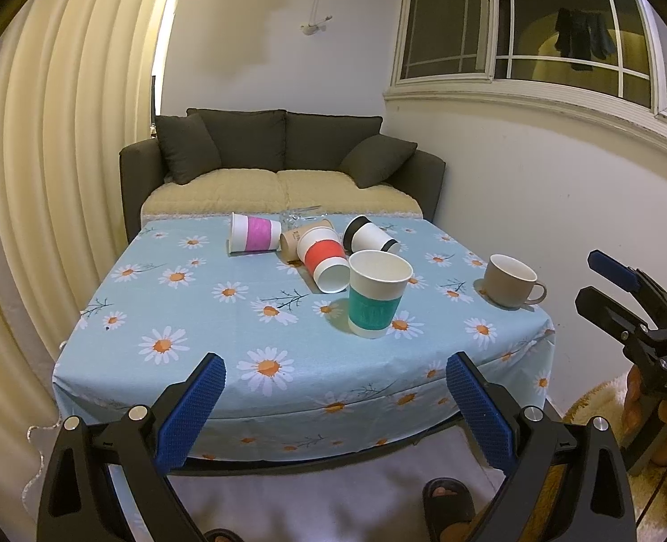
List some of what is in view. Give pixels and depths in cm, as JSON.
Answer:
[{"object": "brown cup", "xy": [297, 239], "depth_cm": 45.8}, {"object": "pink-sleeved cup", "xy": [253, 239], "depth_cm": 46.9}, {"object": "green-sleeved paper cup", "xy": [375, 299], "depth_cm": 29.8}, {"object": "red-sleeved cup", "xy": [324, 260], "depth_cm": 39.2}, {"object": "beige mug", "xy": [511, 281], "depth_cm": 39.5}, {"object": "daisy tablecloth", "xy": [202, 320], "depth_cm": 32.2}]

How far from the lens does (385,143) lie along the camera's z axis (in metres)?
1.21

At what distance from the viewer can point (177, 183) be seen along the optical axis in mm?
972

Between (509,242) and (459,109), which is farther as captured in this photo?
(459,109)

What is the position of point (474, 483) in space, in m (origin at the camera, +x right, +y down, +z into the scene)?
(0.354, 0.533, 0.473)

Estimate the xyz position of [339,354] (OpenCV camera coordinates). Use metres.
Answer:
(0.006, 0.095, 0.304)

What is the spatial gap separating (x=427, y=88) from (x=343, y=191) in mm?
725

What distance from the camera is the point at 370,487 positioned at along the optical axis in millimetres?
483

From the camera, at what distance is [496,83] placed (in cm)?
72.0

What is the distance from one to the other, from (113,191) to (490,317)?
1424 mm

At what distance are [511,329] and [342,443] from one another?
1.071ft

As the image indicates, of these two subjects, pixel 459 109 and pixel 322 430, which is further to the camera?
pixel 459 109

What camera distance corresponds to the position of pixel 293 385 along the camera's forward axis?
26.9 cm

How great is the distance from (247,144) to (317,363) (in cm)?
131.2

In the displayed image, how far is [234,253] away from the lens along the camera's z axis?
0.49 m

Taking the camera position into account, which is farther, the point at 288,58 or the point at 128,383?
the point at 288,58

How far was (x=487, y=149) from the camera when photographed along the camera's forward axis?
2.787ft

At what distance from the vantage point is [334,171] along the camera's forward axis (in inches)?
54.64
